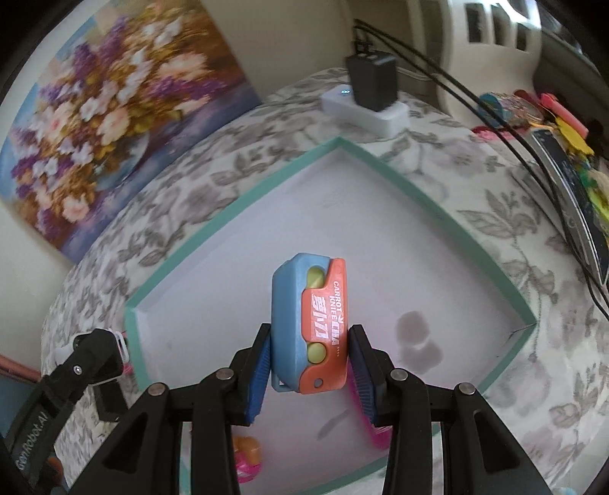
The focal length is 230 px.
Which has the larger depth value, the surface at (x=211, y=401) or the carrot knife at (x=309, y=324)? carrot knife at (x=309, y=324)
Is distance camera to the surface at (x=216, y=294) smaller than 14 centimetres? nope
which is nearer, the surface at (x=373, y=98) or the surface at (x=129, y=195) surface at (x=373, y=98)
Is it the case that the surface at (x=276, y=385) lies farther from the camera than the surface at (x=317, y=249)? nope
i need the depth for the surface at (x=329, y=316)
I need it in cm. Just the number. 11.1
